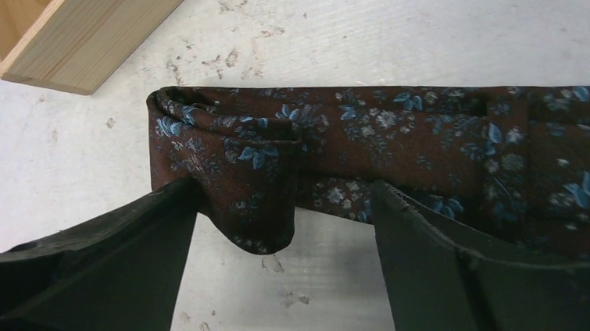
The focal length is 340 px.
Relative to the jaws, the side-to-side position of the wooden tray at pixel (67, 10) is 110 mm left.
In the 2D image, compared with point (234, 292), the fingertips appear higher.
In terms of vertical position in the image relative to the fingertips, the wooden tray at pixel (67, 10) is further up.
